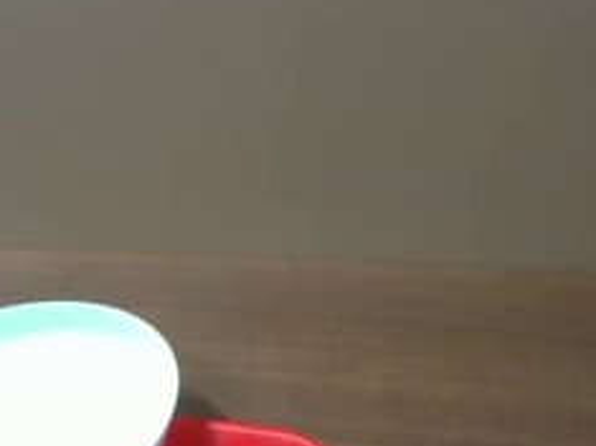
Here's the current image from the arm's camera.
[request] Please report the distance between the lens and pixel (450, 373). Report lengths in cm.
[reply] Pixel (450, 373) sits about 47.8 centimeters away.
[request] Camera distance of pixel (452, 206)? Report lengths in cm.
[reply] Roughly 60.5 centimeters.
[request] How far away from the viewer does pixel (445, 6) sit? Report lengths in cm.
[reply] Looks like 55.5 centimeters.
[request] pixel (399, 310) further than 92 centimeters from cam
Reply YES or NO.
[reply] NO
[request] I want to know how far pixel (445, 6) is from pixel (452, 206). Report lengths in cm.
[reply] I get 14.2 centimeters.
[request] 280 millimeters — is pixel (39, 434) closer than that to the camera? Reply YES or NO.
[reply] NO
